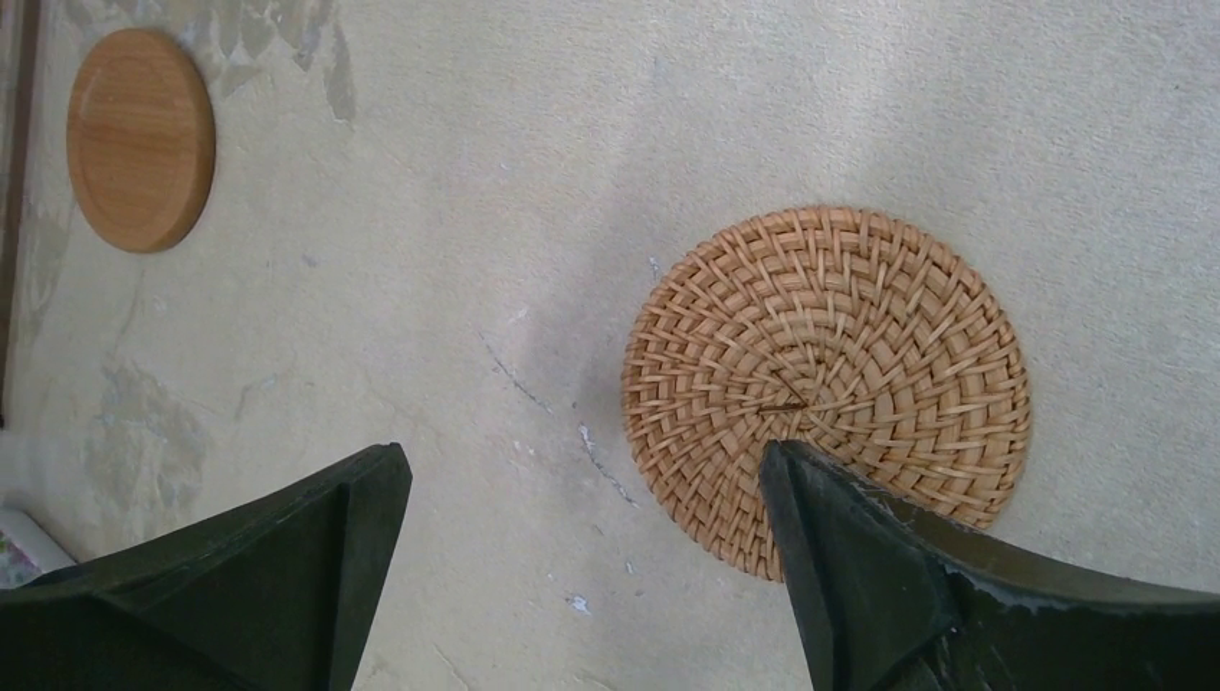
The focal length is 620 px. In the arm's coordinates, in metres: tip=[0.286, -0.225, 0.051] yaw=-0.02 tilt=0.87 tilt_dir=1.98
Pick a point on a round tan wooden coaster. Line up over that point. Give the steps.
Round tan wooden coaster: at (823, 334)
Going straight down, the gripper lands at: (640, 433)
Offset right in the image: about 0.049 m
Offset up in the image: about 0.029 m
Image right, in the arm's axes = (cos(yaw), sin(yaw)) = (cos(-0.02), sin(-0.02)) = (1.000, -0.020)
Image up, in the arm's axes = (-sin(yaw), cos(yaw)) = (0.020, 1.000)
Move = offset right * image right + offset up * image up = 0.049 * (1.000, -0.020) + 0.029 * (0.020, 1.000) = (0.050, 0.028) m
Goal = tip + move = (0.286, -0.225) + (0.050, 0.028) = (0.336, -0.197) m
Distance to move = sqrt(0.050^2 + 0.028^2) = 0.057 m
Already lined up (within 0.02 m)? 0.057 >= 0.02, so no
